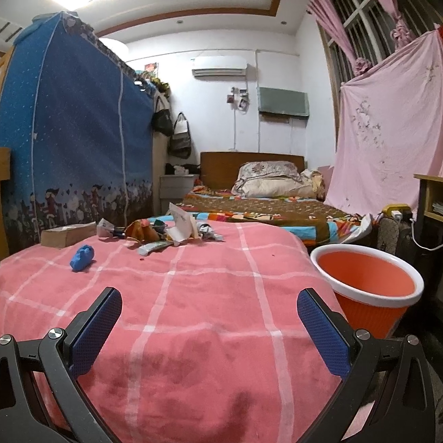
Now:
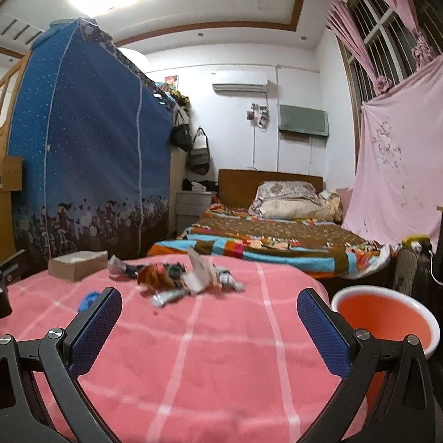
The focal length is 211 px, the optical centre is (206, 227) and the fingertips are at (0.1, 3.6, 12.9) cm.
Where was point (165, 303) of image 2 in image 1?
[150, 251]
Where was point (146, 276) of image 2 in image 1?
[132, 232]
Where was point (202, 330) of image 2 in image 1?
[184, 266]
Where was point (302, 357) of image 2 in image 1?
[280, 286]
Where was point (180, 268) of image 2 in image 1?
[163, 223]
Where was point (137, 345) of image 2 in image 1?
[124, 283]
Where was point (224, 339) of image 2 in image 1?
[204, 271]
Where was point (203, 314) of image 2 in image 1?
[185, 256]
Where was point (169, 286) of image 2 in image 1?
[154, 239]
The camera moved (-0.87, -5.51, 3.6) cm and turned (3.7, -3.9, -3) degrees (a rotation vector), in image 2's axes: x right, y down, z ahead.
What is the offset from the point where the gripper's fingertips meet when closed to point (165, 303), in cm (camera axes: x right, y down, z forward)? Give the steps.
Same point in image 1: (150, 251)
Lens distortion: too large to triangulate
Estimated depth ≈ 28.9 cm
Right of the camera ≈ -6.0 cm
Down from the camera ≈ 11.1 cm
From the fingertips = (right, down, depth) - fingertips = (-6.0, 11.1, 28.9) - (0.1, 3.6, 12.9) = (-6.1, 7.5, 16.0) cm
Is that point where the fingertips would close? no
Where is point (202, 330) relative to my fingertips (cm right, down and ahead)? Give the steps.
Same point in image 1: (184, 266)
Lens distortion: too large to triangulate
Estimated depth ≈ 23.1 cm
Right of the camera ≈ -0.5 cm
Down from the camera ≈ 12.3 cm
From the fingertips = (right, down, depth) - fingertips = (-0.5, 12.3, 23.1) - (0.1, 3.6, 12.9) = (-0.6, 8.7, 10.2) cm
Is that point where the fingertips would close? no
